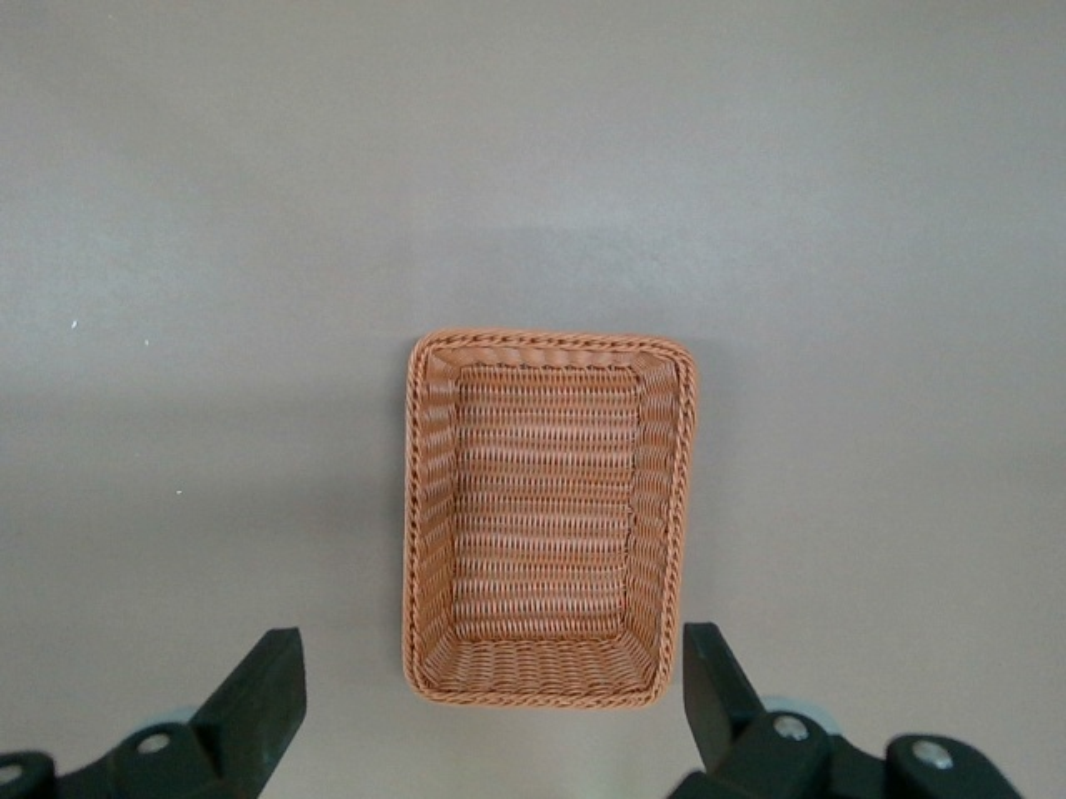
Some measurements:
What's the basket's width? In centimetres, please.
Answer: 24
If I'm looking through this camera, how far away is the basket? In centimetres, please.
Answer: 60
